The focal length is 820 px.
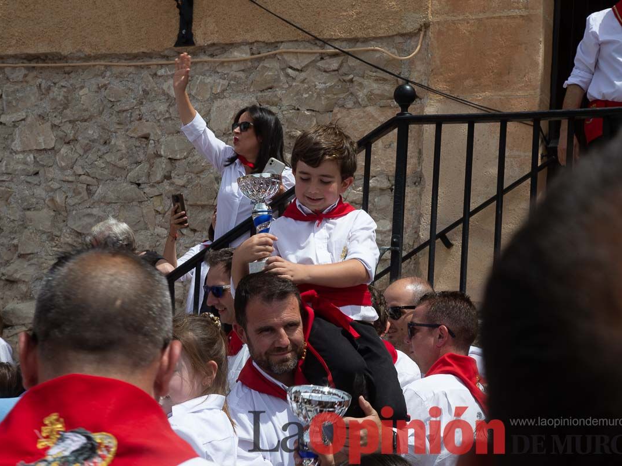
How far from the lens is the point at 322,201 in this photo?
3.58 meters

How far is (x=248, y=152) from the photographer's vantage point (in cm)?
503

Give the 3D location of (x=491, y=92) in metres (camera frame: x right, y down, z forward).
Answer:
(1.27, -0.99, 5.79)

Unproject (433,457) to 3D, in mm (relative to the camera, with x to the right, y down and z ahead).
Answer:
(460, 844, 3096)

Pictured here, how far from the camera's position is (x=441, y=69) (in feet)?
19.4

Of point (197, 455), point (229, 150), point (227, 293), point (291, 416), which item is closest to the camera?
point (197, 455)

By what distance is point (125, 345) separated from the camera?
1.53 meters

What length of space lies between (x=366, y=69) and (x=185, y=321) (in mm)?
3436

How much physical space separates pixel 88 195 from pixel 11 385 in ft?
9.65

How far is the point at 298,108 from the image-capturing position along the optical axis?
6359mm

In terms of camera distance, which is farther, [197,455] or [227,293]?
[227,293]

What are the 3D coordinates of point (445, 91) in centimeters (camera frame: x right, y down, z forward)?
(97, -101, 591)

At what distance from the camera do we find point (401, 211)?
4.31 meters

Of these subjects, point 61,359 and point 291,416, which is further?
point 291,416

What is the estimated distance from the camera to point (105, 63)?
693cm

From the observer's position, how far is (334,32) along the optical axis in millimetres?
6278

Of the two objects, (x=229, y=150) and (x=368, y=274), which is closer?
(x=368, y=274)

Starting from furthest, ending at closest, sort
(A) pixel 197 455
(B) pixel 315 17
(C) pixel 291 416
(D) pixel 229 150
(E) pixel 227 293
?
(B) pixel 315 17
(D) pixel 229 150
(E) pixel 227 293
(C) pixel 291 416
(A) pixel 197 455

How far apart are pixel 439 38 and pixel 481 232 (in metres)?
1.45

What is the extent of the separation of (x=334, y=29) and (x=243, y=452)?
3996 millimetres

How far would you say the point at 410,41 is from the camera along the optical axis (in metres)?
6.08

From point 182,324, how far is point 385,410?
86 centimetres

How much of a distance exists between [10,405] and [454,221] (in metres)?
3.54
